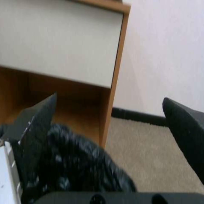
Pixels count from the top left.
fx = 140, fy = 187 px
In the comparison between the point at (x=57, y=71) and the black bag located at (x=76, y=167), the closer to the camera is the black bag located at (x=76, y=167).
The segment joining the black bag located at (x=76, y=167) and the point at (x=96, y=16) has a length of 24.3 centimetres.
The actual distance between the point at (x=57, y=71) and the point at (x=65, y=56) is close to 4.0 centimetres.
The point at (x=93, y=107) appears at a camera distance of 71.3 centimetres.
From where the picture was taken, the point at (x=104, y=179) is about 21.4 centimetres away.
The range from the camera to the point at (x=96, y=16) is 31.3 centimetres.
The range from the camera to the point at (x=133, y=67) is 71.8 centimetres.
